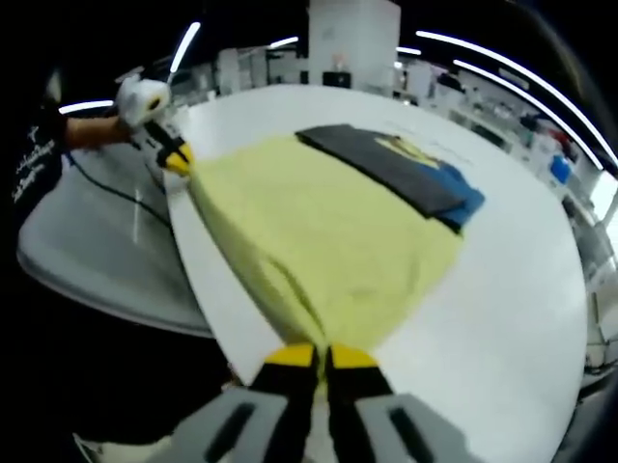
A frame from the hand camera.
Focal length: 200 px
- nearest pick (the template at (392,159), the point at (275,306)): point at (275,306)
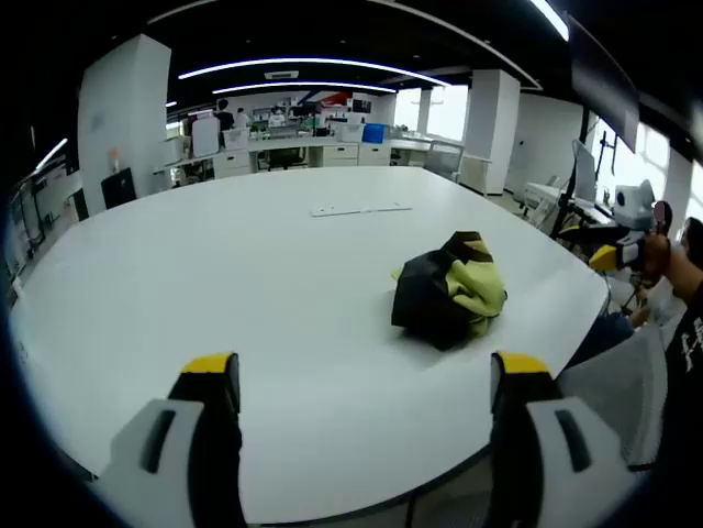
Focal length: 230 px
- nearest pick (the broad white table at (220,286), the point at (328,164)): broad white table at (220,286)
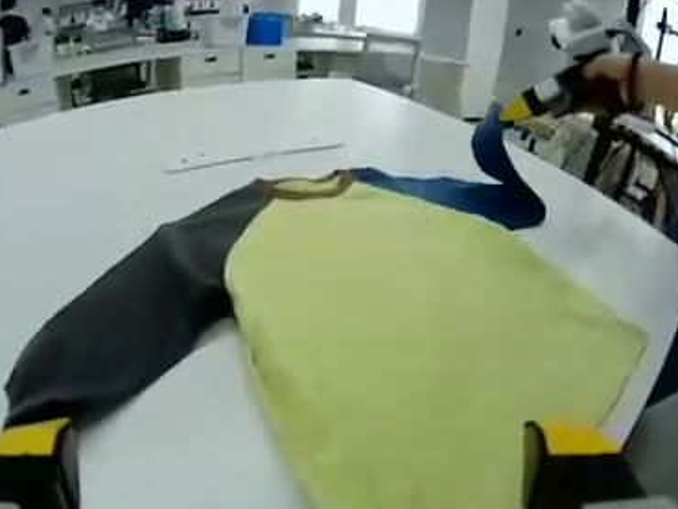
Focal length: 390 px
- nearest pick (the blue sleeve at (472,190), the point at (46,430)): point at (46,430)
